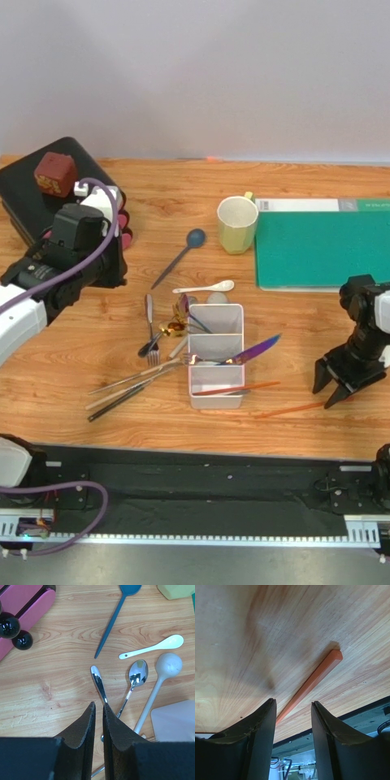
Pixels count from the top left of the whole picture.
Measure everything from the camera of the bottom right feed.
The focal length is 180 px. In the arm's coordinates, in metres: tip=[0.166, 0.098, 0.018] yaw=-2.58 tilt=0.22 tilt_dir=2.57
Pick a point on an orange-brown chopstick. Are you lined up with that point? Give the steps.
Orange-brown chopstick: pixel (314, 680)
Spot straight below the gripper: (292, 693)
Gap right in the picture ≈ 0.016 m
Gap up in the picture ≈ 0.029 m
Picture right, in the arm's axes = (cos(yaw), sin(yaw)) = (cos(-2.58), sin(-2.58)) = (-0.846, -0.533)
Picture up, in the arm's axes = (-sin(yaw), cos(yaw)) = (0.533, -0.846)
Move = gap right · picture right + gap up · picture up = 0.016 · (-0.846, -0.533) + 0.029 · (0.533, -0.846) = (0.002, -0.033) m
Goal = tip + move = (0.166, 0.098) + (0.002, -0.033) = (0.168, 0.065) m
Distance to move = √(0.002² + (-0.033)²) = 0.033 m
Lined up (within 0.02 m)? 0.033 ≥ 0.02, so no
